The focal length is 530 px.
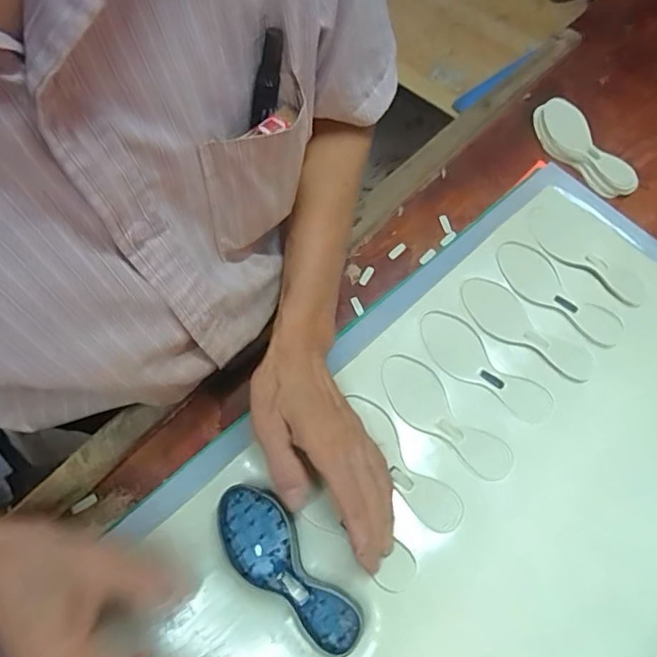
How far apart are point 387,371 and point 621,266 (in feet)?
0.809

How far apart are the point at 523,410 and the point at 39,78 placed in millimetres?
407

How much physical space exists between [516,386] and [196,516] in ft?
0.923

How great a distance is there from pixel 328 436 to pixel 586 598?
22.8 centimetres

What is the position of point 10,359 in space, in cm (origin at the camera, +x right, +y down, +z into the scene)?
(-15.3, 1.5, 26.1)

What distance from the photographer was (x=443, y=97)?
94.0 centimetres

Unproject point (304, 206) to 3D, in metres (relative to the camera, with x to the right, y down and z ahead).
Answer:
(-0.019, -0.098, 0.417)

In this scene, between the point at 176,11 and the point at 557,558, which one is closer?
the point at 176,11

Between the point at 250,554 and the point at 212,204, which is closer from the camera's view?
the point at 212,204

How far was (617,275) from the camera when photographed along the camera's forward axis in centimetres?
48.5

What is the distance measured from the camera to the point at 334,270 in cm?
42.7

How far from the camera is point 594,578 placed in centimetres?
39.9

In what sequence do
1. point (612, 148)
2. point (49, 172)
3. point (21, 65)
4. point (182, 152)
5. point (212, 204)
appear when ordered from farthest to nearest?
point (612, 148), point (212, 204), point (182, 152), point (49, 172), point (21, 65)

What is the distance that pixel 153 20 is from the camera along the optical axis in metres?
0.224

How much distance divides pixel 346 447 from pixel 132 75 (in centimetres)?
26.8

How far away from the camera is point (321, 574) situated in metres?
0.403

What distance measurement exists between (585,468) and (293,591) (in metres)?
0.252

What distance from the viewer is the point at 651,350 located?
1.511 ft

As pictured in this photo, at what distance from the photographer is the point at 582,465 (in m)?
0.435

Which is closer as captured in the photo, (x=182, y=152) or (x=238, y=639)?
(x=182, y=152)

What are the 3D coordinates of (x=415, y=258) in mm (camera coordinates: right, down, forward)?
(94, -76, 562)

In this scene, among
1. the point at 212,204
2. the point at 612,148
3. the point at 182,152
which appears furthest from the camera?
the point at 612,148

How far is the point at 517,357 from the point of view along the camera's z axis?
464mm
